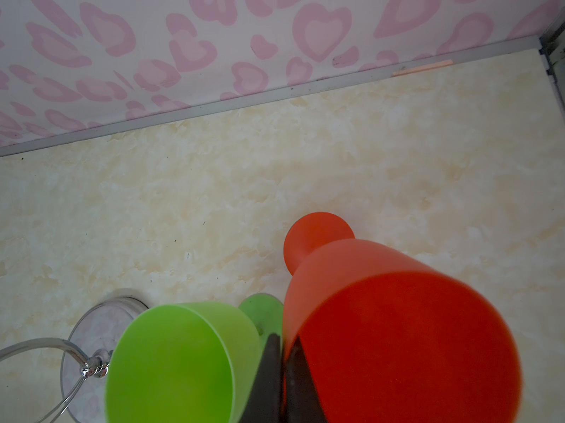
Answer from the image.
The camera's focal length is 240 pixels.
> How much deeper does the spot at pixel (182, 178) sit in the image than the spot at pixel (193, 21)?
0.078 meters
> Is the spot at pixel (463, 213) further away from the camera than the spot at pixel (150, 241)?
no
> What's the distance to the spot at pixel (560, 86) from the camera position?
0.300 meters
> the depth at the spot at pixel (123, 230)?
0.372 meters
